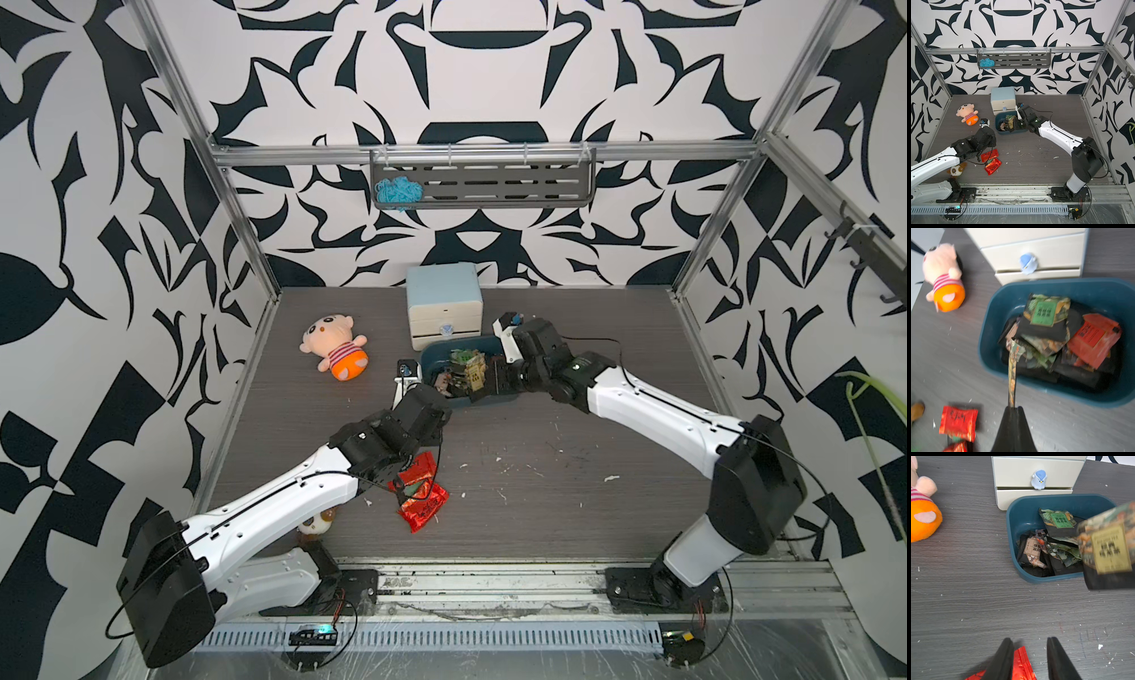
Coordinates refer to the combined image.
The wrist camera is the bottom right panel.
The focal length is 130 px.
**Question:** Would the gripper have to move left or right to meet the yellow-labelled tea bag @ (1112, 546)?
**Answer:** right

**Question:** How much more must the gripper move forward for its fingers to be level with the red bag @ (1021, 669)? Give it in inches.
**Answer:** about 2.2 inches

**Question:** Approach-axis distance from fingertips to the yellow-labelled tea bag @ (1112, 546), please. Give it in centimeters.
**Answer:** about 8.3 centimeters

